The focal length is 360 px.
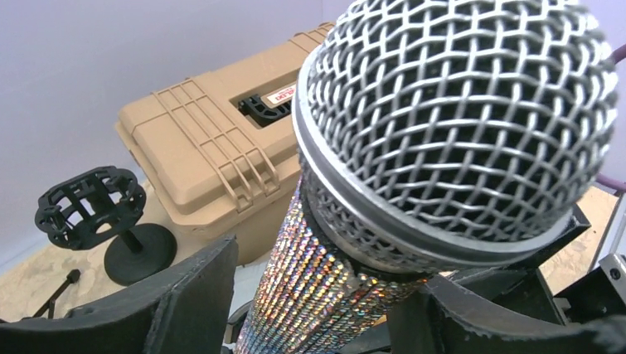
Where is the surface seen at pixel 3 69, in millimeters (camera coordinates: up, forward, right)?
(140, 481, -401)

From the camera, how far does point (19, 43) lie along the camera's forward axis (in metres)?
0.48

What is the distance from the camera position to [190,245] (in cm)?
59.0

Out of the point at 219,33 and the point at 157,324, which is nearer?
the point at 157,324

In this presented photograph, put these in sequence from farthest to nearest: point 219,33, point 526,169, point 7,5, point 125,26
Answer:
1. point 219,33
2. point 125,26
3. point 7,5
4. point 526,169

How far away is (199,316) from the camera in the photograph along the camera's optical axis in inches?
4.09

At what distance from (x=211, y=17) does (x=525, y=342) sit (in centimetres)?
72.9

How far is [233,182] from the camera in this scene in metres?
0.41

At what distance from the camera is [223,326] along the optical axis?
12.9 centimetres

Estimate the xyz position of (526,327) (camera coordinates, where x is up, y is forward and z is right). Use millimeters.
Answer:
(-27, 61, 38)

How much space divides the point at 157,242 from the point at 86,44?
31.3 centimetres

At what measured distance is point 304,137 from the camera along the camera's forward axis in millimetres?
67

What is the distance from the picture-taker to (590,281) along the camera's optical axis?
0.19 metres

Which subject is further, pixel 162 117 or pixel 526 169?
pixel 162 117

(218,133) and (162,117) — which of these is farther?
(162,117)

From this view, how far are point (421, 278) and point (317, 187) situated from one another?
1.44 inches

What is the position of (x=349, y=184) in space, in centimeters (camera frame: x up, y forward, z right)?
(-0.1, 6.0, 0.6)

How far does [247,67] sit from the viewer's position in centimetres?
53.9

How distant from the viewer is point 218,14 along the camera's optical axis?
2.210ft

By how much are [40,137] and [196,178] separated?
0.33m

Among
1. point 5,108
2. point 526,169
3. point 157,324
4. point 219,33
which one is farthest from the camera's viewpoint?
point 219,33

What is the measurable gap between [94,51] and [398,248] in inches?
24.66

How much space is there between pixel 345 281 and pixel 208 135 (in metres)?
0.39
